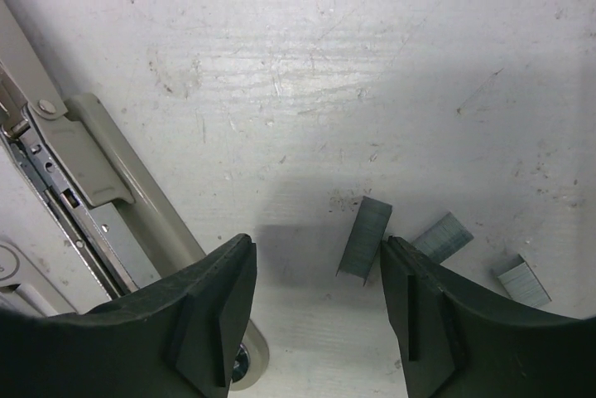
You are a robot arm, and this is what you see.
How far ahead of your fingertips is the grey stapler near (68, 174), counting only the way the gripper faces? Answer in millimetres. The along-axis distance from the fingertips to the grey stapler near (68, 174) works out to 12 millimetres.
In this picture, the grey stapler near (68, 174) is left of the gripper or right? The lateral correction needed for the grey stapler near (68, 174) is to the left.
